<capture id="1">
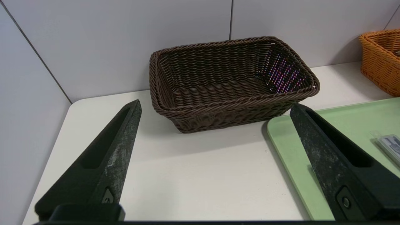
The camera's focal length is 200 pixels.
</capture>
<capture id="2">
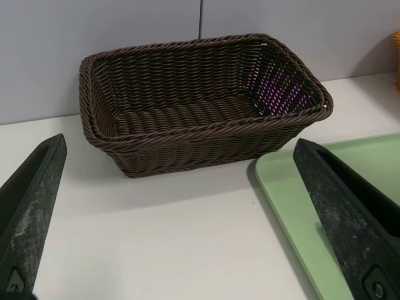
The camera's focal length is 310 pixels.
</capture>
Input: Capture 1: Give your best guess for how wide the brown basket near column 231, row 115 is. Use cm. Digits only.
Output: 19.1
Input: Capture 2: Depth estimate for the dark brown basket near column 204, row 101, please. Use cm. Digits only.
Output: 51.5
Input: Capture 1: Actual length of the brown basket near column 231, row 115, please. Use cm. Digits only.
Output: 29.9
